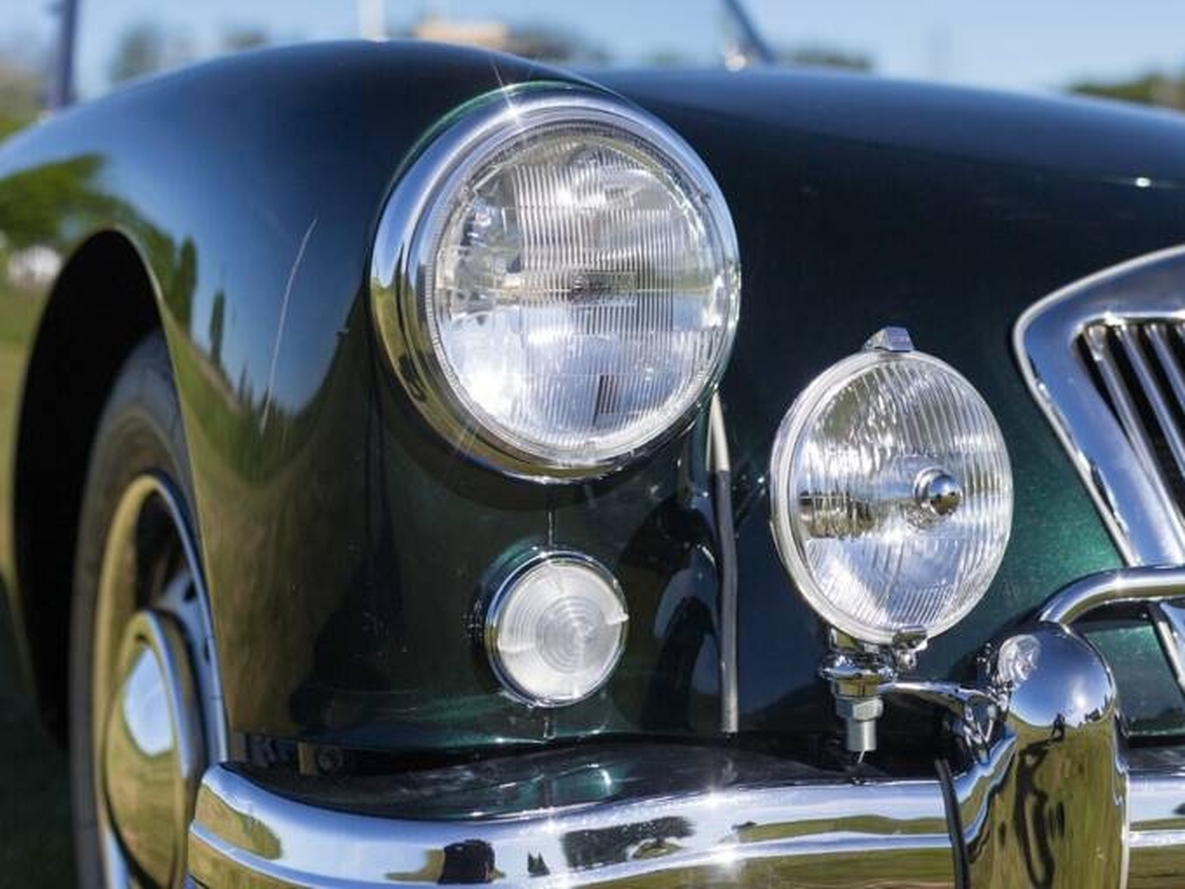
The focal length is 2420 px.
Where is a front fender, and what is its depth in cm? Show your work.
Location: (331, 413)
Edge pixels: (136, 86), (555, 734)
Apparent span = √((555 − 136)² + (734 − 86)²) = 772 px
Real span ≈ 47.1 cm
Depth = focal length × real span / apparent span = 2420 × 47.1 / 772 = 147.6 cm
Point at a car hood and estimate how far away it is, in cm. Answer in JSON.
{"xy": [999, 128], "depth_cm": 187.1}
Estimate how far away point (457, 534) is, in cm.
143.5
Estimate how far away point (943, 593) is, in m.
1.44
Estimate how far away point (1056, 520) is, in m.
1.55
